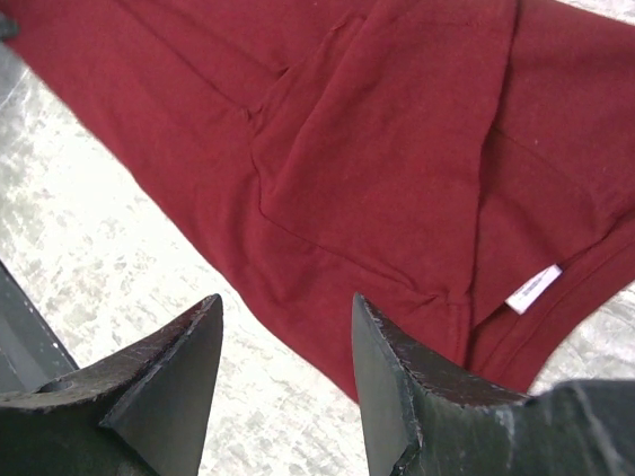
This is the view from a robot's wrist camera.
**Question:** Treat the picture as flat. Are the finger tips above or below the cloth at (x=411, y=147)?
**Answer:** Below.

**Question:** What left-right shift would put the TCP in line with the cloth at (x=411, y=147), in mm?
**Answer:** Right by 71 mm.

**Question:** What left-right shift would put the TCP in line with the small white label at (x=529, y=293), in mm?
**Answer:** Right by 131 mm.

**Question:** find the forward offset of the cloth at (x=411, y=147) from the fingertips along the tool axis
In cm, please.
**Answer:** 14.1 cm.

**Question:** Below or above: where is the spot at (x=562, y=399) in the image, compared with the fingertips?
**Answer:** Below.

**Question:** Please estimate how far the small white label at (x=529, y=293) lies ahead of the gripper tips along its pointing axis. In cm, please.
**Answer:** 5.8 cm.

